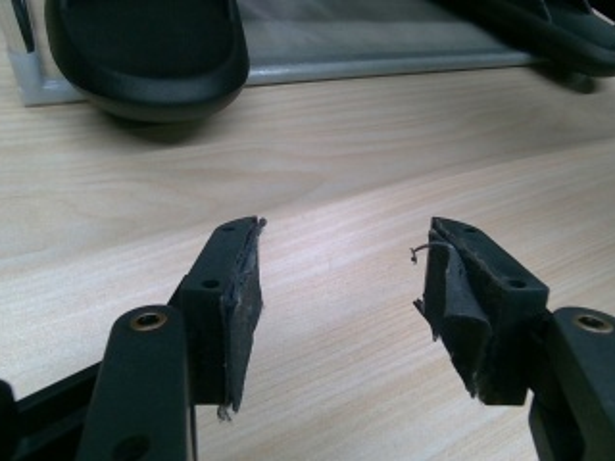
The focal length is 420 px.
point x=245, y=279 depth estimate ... 0.086 metres.
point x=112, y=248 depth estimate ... 0.166 metres.
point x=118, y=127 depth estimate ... 0.207 metres.
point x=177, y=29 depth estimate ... 0.208 metres.
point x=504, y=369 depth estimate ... 0.078 metres.
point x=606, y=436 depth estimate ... 0.051 metres.
